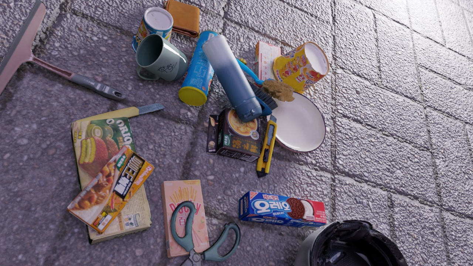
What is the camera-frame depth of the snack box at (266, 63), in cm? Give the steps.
Edge pixels: (263, 41), (263, 80)
Physical size across the line of sight ~ 11.6 cm
Size in the image = 80 - 41 = 39 px
Focal length ~ 340 px
Distance = focal length * physical size / size in the image = 340 * 11.6 / 39 = 101.1 cm
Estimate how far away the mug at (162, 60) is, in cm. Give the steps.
Edge pixels: (135, 58), (187, 58)
Physical size across the line of sight ~ 12.5 cm
Size in the image = 187 - 135 = 52 px
Distance = focal length * physical size / size in the image = 340 * 12.5 / 52 = 81.7 cm
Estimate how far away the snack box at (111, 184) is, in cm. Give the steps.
Edge pixels: (137, 154), (83, 221)
Physical size across the line of sight ~ 16.1 cm
Size in the image = sqrt((137 - 83)**2 + (221 - 154)**2) = 86 px
Distance = focal length * physical size / size in the image = 340 * 16.1 / 86 = 63.7 cm
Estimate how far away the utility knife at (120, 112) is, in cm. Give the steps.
Edge pixels: (78, 121), (159, 103)
Physical size across the line of sight ~ 18.8 cm
Size in the image = sqrt((159 - 78)**2 + (121 - 103)**2) = 83 px
Distance = focal length * physical size / size in the image = 340 * 18.8 / 83 = 77.0 cm
